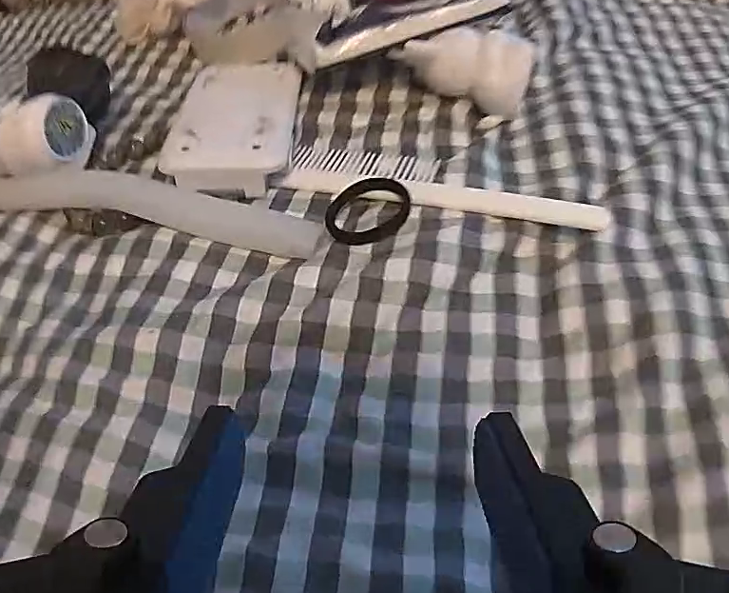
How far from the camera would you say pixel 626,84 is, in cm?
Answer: 31.4 centimeters
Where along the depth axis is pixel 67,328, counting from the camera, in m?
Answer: 0.228 meters
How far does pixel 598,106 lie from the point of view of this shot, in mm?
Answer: 300 millimeters
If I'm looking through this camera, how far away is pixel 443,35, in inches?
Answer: 11.3 inches
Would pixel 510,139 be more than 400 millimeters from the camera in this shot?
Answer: nope
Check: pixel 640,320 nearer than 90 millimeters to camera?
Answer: nope
